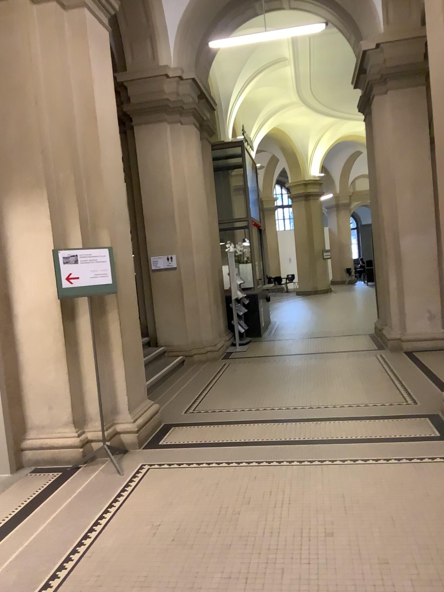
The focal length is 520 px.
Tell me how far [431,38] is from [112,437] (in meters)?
4.27

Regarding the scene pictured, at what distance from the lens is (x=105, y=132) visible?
483 cm

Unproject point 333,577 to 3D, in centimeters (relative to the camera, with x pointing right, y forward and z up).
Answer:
(54, 250, -136)

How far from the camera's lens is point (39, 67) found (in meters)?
4.36

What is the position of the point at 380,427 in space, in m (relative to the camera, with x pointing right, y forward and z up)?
(1.37, 4.48, -1.14)

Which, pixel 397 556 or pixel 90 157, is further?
pixel 90 157

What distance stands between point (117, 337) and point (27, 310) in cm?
79

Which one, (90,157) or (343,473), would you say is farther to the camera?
(90,157)

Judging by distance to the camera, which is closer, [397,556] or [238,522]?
[397,556]

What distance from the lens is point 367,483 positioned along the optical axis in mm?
3456

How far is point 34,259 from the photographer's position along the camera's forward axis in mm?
4382

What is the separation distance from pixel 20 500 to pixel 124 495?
2.59 feet

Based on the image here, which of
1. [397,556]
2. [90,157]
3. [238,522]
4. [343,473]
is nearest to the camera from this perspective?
[397,556]

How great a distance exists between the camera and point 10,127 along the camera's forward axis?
4.38 metres

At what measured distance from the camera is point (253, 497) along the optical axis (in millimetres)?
3400

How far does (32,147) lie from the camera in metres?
4.36

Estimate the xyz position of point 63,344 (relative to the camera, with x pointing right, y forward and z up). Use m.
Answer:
(-1.36, 4.46, -0.42)

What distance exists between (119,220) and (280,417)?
94.5 inches

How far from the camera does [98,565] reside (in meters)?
2.79

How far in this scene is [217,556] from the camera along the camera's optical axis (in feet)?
9.11

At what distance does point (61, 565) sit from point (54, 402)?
72.8 inches

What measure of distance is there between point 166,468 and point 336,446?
4.47 ft

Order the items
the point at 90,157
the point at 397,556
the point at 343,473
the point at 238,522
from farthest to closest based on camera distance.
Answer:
the point at 90,157 > the point at 343,473 > the point at 238,522 > the point at 397,556
